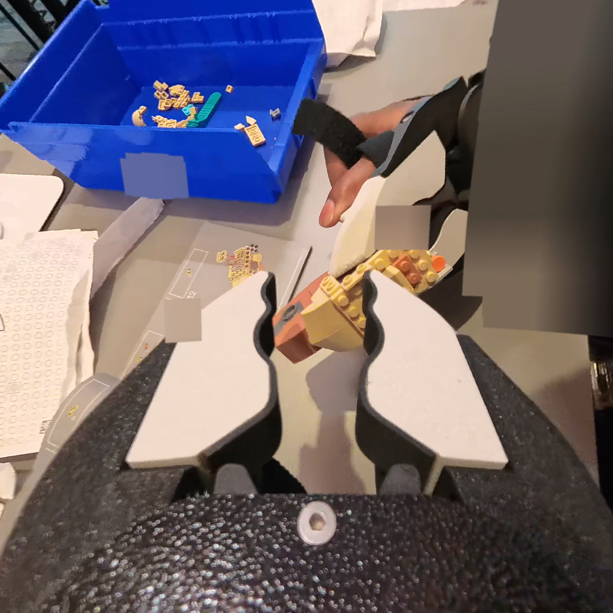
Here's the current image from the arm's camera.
Determine whether the tan lego model located at <347, 306> is positioned farther from the camera than the spot at <442, 396>. Yes or no?

yes

nearer the camera? the spot at <348, 196> or the spot at <467, 31>

the spot at <348, 196>

camera-to-spot at <212, 288> minus camera-to-spot at <100, 452>? A rough figure will do. Write numbers in words.

ten inches

does the spot at <247, 358> sit further than 6 inches away from the lens
Yes or no?

no

Let me know the depth of the spot at <262, 409>. A rough figure will do. Write numbers in words.

three inches

How far is the spot at <348, 196> to the tan lego model located at <347, 306>? A rough figure will do. Write numbers in words.

three inches

